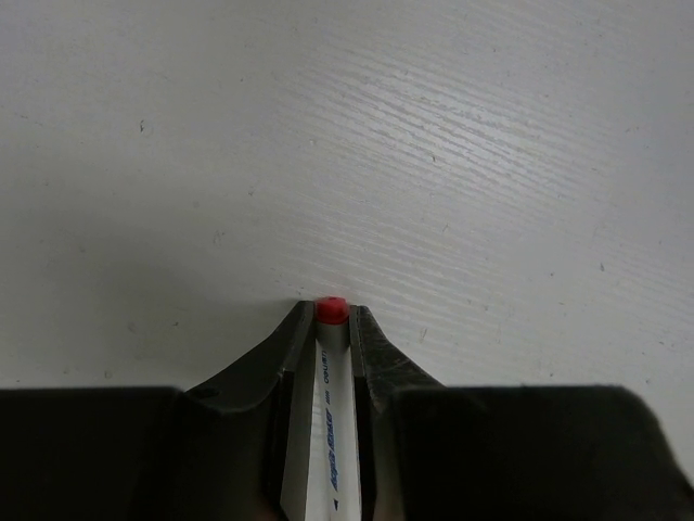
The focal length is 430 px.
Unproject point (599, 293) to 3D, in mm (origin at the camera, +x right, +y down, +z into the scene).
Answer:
(99, 11, 166)

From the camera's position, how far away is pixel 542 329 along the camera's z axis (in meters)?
0.166

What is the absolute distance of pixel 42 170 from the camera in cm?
13.2

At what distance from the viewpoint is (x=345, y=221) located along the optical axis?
14.8 cm

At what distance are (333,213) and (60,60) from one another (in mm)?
96

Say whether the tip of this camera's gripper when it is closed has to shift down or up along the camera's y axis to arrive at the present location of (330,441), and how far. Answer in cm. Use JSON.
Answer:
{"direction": "down", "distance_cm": 4.9}

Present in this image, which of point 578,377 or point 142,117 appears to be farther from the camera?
point 578,377

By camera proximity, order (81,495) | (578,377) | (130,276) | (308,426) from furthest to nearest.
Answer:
(578,377), (130,276), (308,426), (81,495)

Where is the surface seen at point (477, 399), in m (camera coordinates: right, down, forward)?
(0.010, 0.011, 0.033)

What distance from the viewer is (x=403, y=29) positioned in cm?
13.9

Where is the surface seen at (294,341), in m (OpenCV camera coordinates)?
(-0.014, 0.018, 0.105)

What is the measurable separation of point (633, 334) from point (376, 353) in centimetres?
13.4

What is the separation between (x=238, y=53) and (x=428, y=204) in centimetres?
8.0

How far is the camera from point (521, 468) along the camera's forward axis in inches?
1.19

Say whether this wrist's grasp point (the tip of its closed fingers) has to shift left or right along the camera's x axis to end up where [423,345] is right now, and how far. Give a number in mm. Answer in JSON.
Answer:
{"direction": "right", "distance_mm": 34}

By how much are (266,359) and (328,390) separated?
6.6 cm

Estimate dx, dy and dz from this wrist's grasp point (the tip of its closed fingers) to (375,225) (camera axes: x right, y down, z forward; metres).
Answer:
(0.015, -0.031, 0.000)

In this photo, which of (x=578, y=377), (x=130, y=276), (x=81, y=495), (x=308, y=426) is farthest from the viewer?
(x=578, y=377)

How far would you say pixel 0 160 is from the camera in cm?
13.0

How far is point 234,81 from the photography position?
0.444 ft

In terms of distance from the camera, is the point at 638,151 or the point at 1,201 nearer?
the point at 1,201

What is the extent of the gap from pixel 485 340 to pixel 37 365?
0.525ft

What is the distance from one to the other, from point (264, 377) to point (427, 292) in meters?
0.087

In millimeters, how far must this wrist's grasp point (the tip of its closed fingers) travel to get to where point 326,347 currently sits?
13

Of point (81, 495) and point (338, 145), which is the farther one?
point (338, 145)

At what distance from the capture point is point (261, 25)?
133mm

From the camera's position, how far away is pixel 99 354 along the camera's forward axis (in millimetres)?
145
